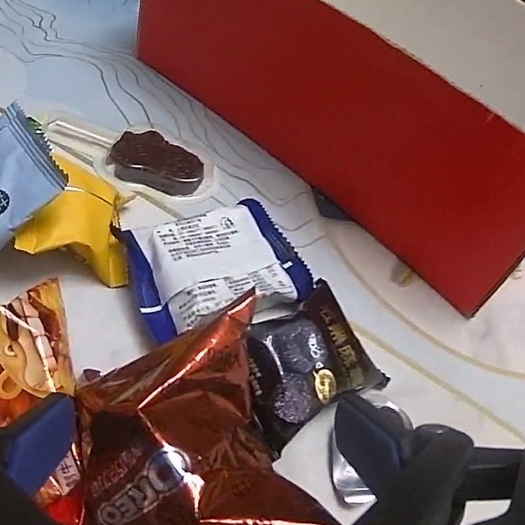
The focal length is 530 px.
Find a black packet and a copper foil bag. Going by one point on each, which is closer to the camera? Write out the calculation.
Black packet: pixel (306, 357), depth: about 19.7 cm
Copper foil bag: pixel (176, 459), depth: about 13.3 cm
Depths: 13.3 < 19.7
Closer to the camera: copper foil bag
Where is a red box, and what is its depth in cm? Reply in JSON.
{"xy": [341, 13], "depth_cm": 21.2}
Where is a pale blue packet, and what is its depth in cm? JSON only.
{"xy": [12, 175], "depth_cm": 20.9}
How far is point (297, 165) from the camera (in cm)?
29.7
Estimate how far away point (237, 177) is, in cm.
29.3
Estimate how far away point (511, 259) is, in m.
0.218
